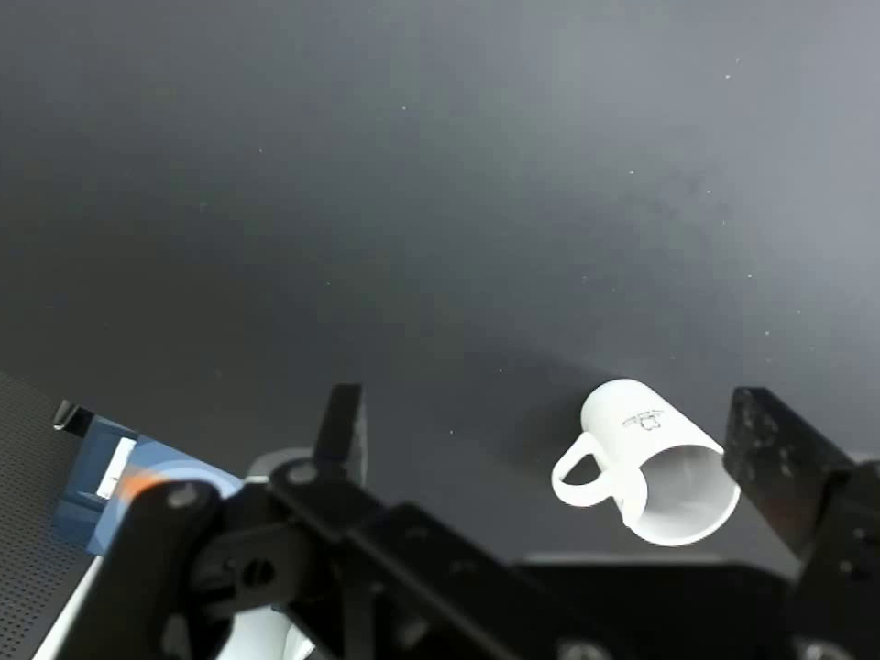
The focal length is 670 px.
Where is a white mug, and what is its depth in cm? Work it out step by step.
Location: (670, 487)
Endpoints: (582, 432), (735, 506)
Span in pixels = √((735 − 582)² + (506 − 432)²) = 170 px
Actual span ≈ 12.5 cm
Distance from the camera = focal length × actual span / span in pixels = 670 × 12.5 / 170 = 49.3 cm
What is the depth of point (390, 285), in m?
0.538
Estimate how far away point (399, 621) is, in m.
0.102
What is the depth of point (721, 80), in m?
0.505
